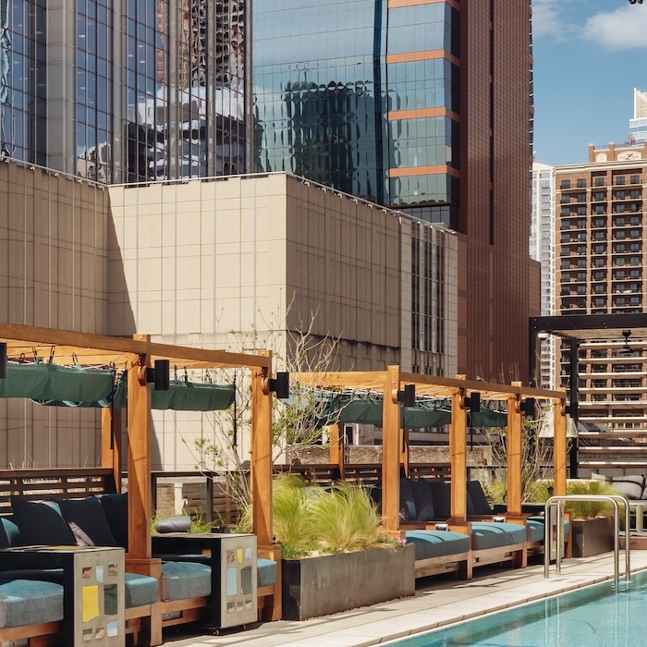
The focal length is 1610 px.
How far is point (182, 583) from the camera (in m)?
10.508
